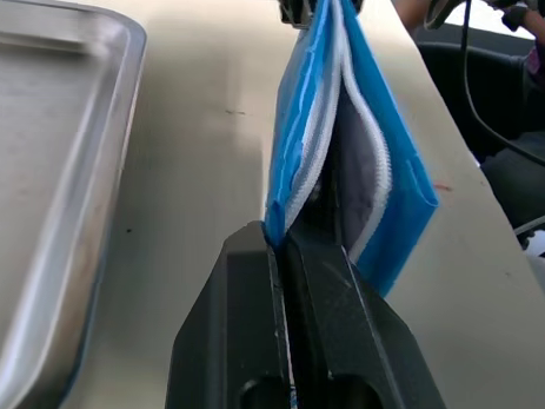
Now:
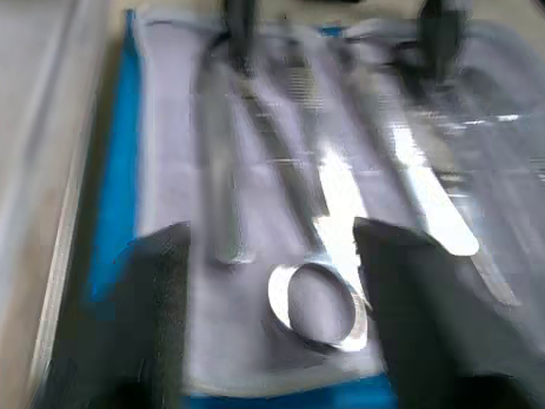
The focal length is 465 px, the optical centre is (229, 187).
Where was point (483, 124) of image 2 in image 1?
hidden
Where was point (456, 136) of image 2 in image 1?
hidden
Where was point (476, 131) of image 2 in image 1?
hidden
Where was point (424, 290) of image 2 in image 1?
on the gripper
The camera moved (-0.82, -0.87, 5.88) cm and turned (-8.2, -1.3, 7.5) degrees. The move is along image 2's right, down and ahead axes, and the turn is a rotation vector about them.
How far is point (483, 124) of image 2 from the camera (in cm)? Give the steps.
In image 1: hidden, so can't triangulate
Estimated depth ≈ 17.7 cm
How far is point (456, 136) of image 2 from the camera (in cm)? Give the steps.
In image 1: hidden, so can't triangulate
Estimated depth ≈ 17.2 cm
